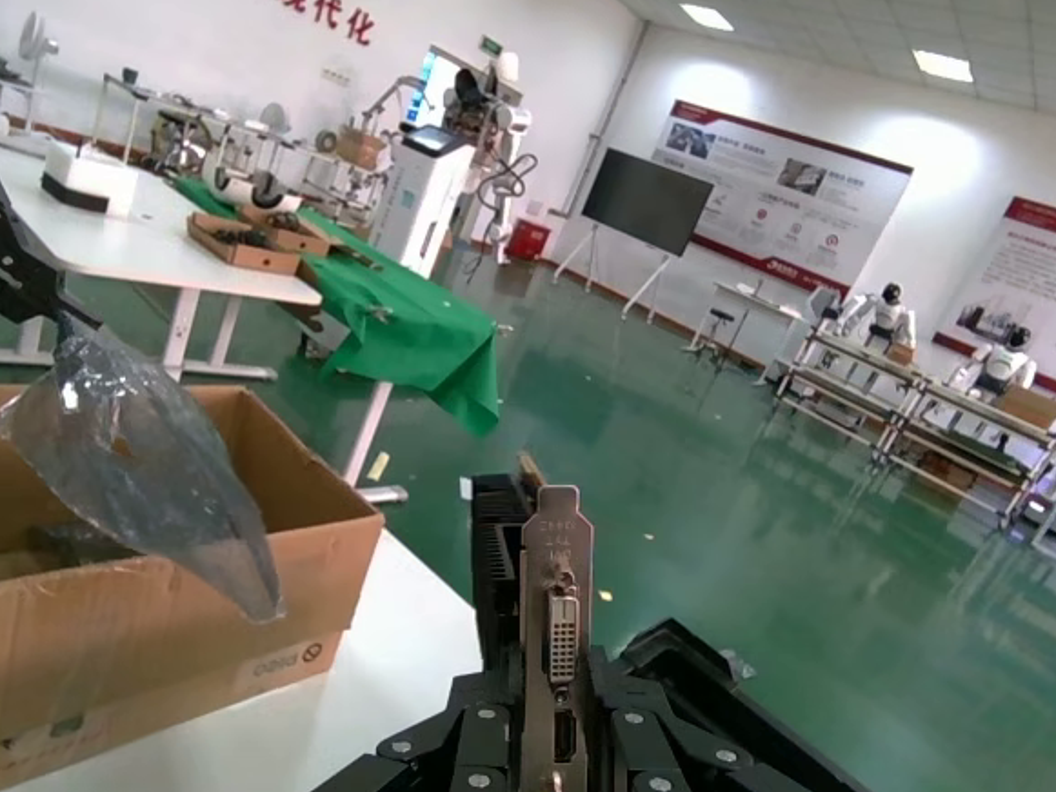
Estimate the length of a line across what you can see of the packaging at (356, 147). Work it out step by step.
True span ≈ 35.9 cm
Edges: (338, 141), (379, 156)
Apparent span = √((379 − 338)² + (156 − 141)²) = 44 px
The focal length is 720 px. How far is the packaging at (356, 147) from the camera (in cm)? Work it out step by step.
Depth = focal length × true span / apparent span = 720 × 35.9 / 44 = 587.5 cm
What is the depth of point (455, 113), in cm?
343.1
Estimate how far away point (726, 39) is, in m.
7.126
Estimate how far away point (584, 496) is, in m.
3.085
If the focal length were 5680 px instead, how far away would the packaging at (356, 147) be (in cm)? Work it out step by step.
Depth = focal length × true span / apparent span = 5680 × 35.9 / 44 = 4634.4 cm
